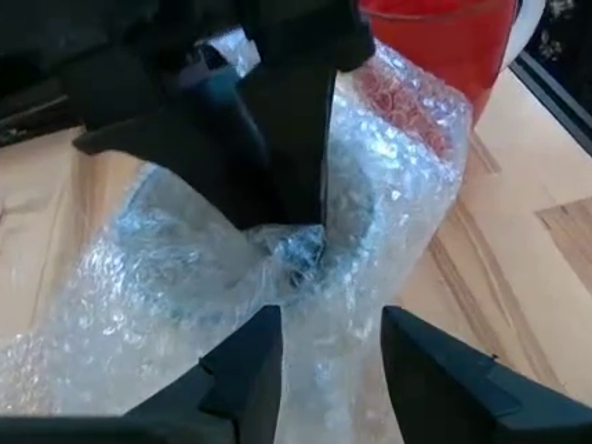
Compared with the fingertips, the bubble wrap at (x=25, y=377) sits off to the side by 6.4 inches to the left.
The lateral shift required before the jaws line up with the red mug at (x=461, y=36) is 2.8 inches to the right.
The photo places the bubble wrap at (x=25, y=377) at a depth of 9.9 inches.
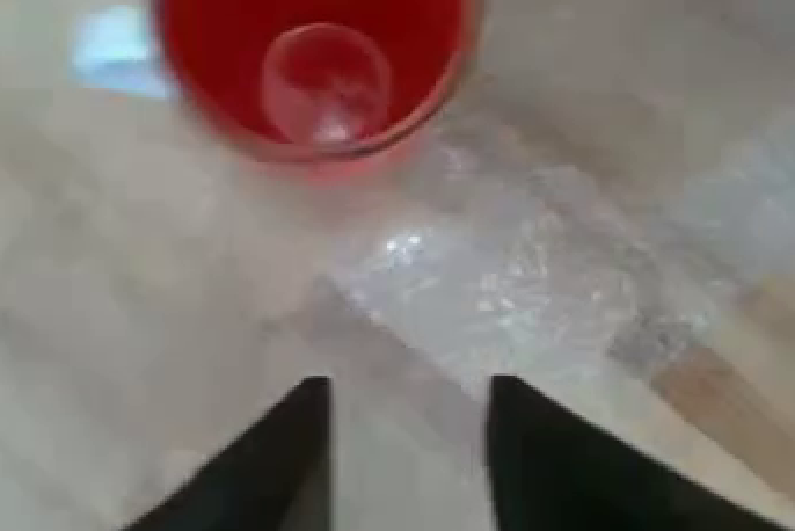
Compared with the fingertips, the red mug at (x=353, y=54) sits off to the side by 0.3 inches to the left.
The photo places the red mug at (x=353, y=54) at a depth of 11.6 inches.
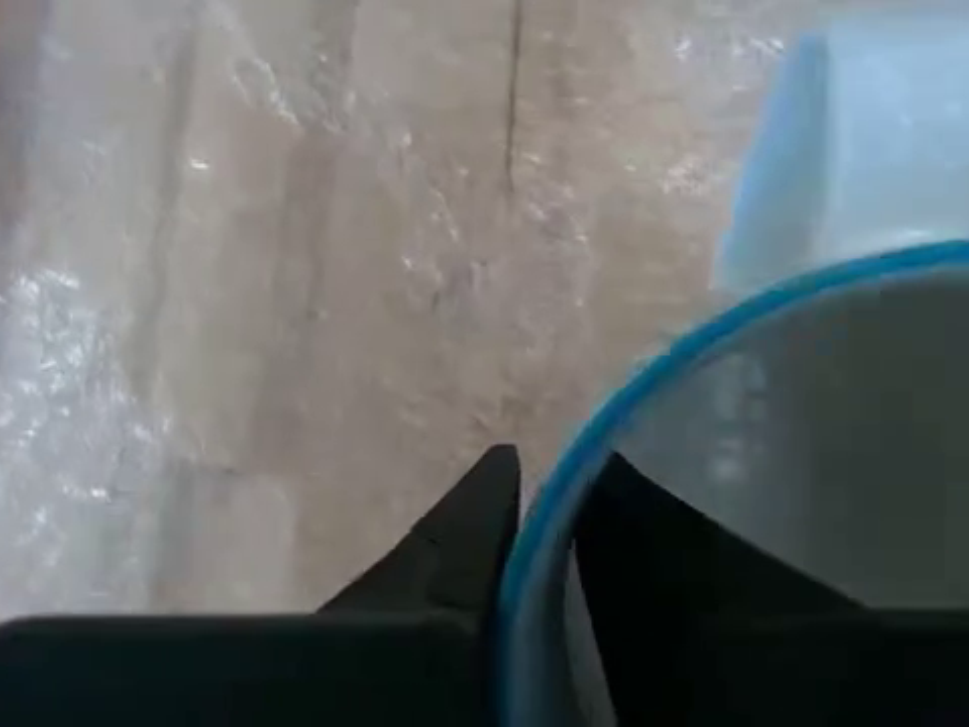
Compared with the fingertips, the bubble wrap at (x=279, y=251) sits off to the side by 2.5 inches to the left.
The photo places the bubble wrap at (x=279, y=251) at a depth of 6.4 inches.
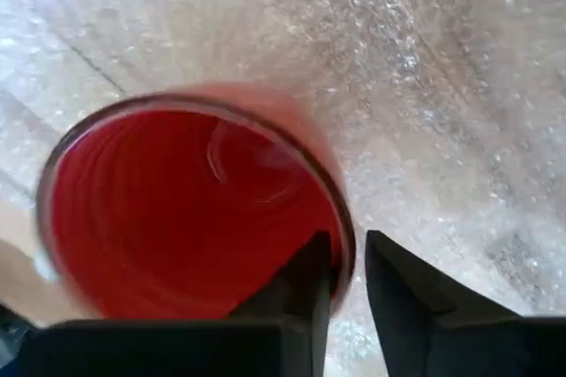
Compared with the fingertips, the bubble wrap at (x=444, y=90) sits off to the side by 2.1 inches to the right.
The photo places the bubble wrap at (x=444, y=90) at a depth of 6.9 inches.
